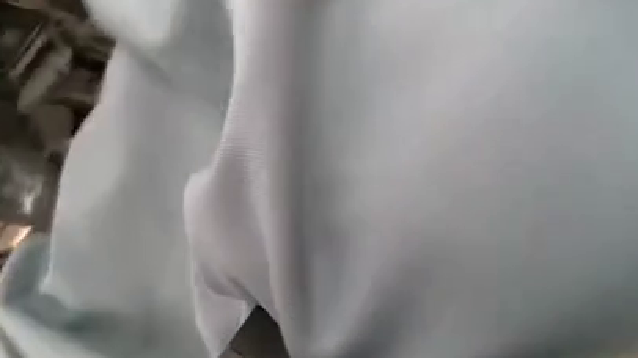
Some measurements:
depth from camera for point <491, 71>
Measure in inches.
It's roughly 3 in from the lens.
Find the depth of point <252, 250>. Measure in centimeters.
Its depth is about 9 cm.
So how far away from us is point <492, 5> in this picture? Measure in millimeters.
Roughly 93 mm from the viewpoint.
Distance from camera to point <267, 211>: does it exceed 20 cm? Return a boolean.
false
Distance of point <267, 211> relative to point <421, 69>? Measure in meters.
0.04 m or so.
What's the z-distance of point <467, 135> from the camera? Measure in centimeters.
8 cm from the camera.
